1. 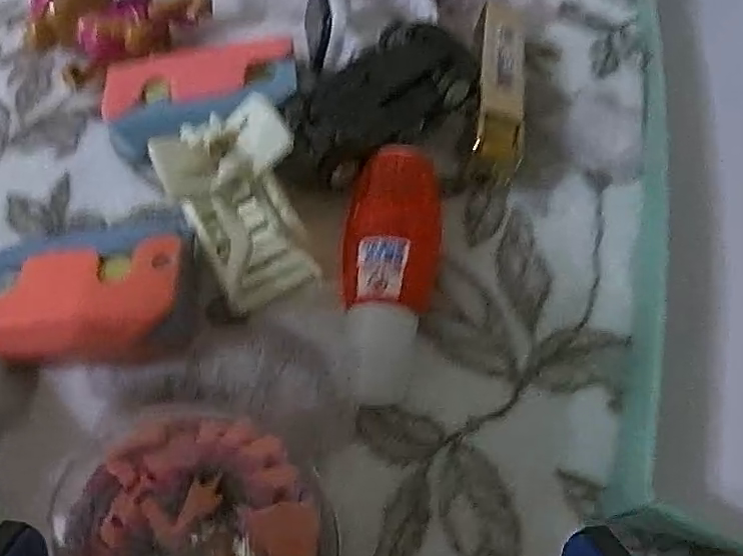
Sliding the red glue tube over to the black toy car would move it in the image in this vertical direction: up.
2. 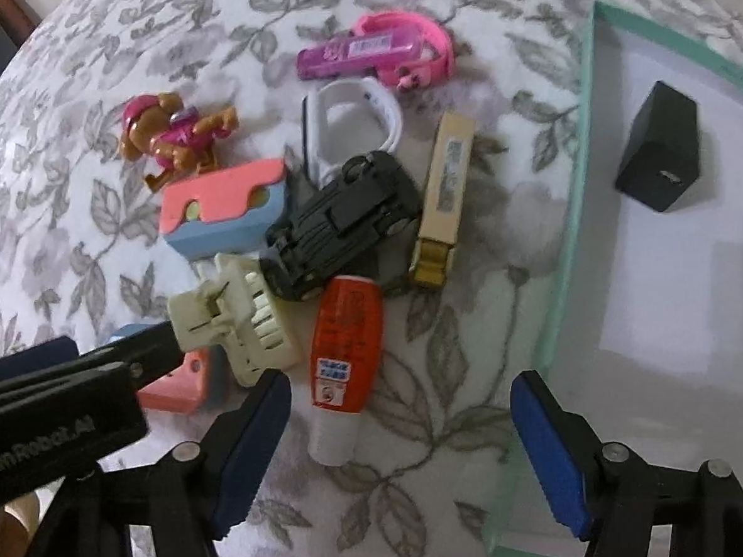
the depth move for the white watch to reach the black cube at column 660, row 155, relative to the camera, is closer
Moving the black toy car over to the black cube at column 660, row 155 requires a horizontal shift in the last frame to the right.
